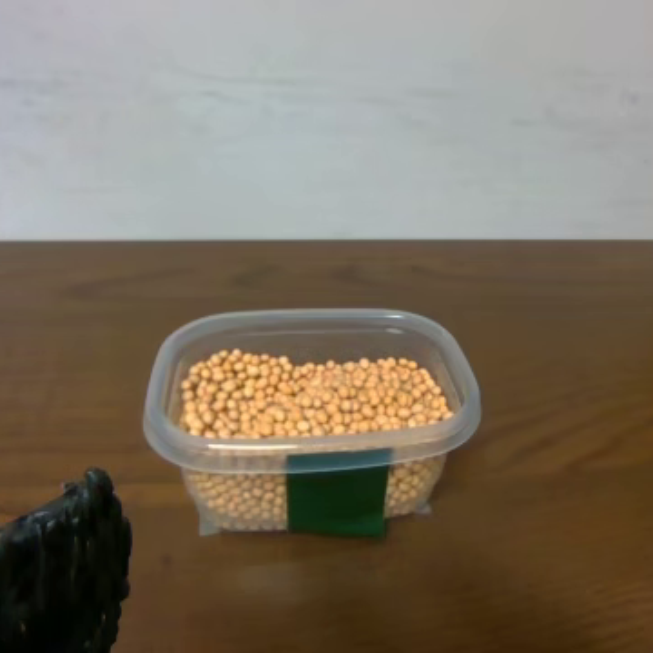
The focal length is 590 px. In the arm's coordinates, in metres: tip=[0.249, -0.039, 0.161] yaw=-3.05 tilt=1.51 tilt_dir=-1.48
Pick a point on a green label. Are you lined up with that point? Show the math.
Green label: pixel (332, 497)
Going straight down, the gripper lands: below the image
Gap right in the image ≈ -0.027 m
Gap up in the image ≈ 0.136 m
Image right, in the arm's axes = (cos(yaw), sin(yaw)) = (cos(-3.05), sin(-3.05)) = (-0.996, -0.091)
Image up, in the arm's axes = (-sin(yaw), cos(yaw)) = (0.091, -0.996)
Move = gap right × image right + gap up × image up = -0.027 × (-0.996, -0.091) + 0.136 × (0.091, -0.996) = (0.039, -0.133) m
Goal = tip + move = (0.249, -0.039) + (0.039, -0.133) = (0.288, -0.172) m
Distance to move = √(0.039² + (-0.133)²) = 0.139 m
Lined up (within 0.02 m)? 0.139 ≥ 0.02, so no
